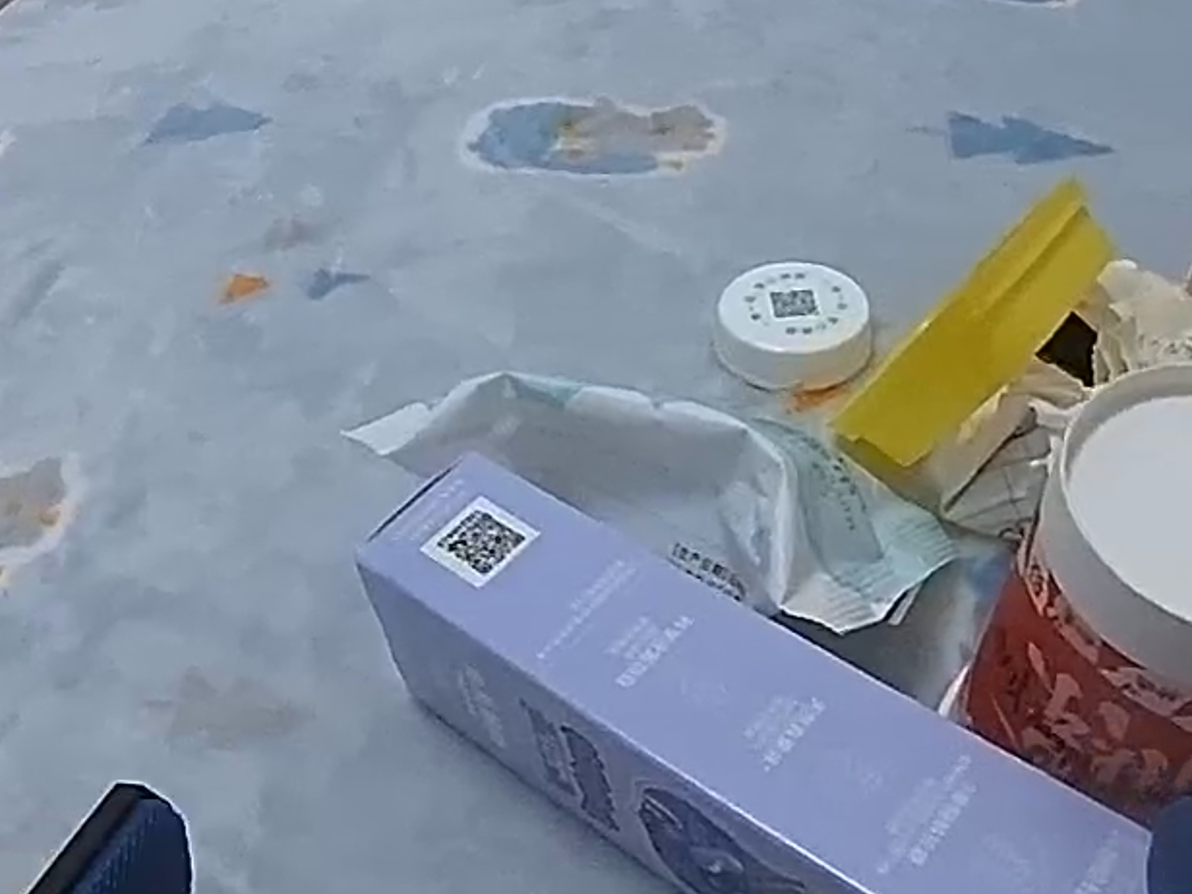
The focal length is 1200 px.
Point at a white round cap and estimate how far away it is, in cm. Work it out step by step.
Pixel: (794, 326)
Endpoints: (716, 329), (871, 329)
Size in pixels = 871 - 716 = 155 px
Real size ~ 3.8 cm
Depth = focal length * real size / size in pixels = 1200 * 3.8 / 155 = 29.4 cm
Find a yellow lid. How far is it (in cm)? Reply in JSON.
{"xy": [974, 331], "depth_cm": 22.1}
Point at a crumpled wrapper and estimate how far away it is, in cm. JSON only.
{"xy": [664, 476], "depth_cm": 21.4}
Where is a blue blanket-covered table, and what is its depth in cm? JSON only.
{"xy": [471, 186], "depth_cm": 36.4}
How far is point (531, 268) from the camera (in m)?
0.33
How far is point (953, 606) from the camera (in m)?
0.24
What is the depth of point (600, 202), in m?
0.35
